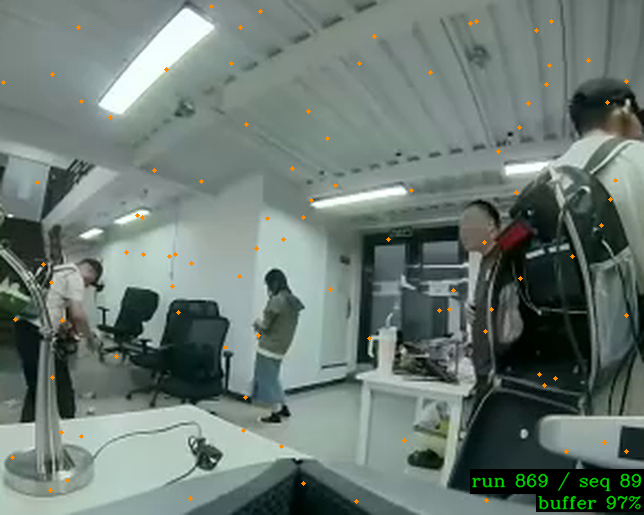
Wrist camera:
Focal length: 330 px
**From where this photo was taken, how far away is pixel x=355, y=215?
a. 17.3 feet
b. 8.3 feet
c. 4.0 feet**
a

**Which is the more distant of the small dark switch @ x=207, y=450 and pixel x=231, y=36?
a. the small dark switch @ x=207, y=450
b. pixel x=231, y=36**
b

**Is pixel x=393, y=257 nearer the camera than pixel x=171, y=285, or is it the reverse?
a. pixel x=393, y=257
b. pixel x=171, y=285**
b

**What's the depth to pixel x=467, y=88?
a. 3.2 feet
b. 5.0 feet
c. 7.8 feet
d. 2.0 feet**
c

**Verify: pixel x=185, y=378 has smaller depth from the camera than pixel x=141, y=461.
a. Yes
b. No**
b

